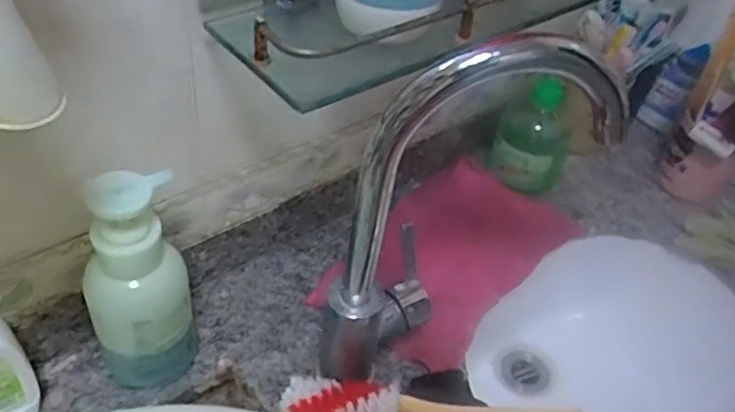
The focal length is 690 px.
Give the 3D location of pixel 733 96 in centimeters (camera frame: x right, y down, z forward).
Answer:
(40.7, -12.2, 76.5)

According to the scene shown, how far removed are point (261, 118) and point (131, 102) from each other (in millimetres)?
120

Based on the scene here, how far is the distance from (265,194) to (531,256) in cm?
30.3

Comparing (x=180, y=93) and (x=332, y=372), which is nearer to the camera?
(x=180, y=93)

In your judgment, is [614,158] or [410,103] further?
[614,158]

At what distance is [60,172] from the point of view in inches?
19.69

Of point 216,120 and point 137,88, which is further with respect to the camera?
point 216,120

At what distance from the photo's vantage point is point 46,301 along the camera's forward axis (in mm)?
550

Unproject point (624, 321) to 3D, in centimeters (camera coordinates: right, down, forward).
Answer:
(29.6, 13.3, 79.3)

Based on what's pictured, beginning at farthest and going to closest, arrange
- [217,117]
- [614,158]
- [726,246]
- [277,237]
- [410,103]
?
1. [614,158]
2. [726,246]
3. [277,237]
4. [217,117]
5. [410,103]

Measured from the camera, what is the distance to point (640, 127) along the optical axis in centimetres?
93.8

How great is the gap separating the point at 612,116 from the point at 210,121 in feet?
0.992

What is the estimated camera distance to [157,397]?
0.573m

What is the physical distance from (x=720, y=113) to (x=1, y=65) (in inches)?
29.91

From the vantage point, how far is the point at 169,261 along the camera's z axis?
518mm

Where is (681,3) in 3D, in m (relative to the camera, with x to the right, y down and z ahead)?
(0.392, -0.253, 0.859)

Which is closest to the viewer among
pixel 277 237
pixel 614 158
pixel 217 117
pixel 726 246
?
pixel 217 117

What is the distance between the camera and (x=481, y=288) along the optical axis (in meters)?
0.704

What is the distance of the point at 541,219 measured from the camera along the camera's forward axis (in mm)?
769

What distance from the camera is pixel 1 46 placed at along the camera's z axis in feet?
0.965

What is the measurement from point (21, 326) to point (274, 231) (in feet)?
0.794

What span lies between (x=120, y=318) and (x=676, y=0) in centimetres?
75.1

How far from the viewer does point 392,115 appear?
1.388ft
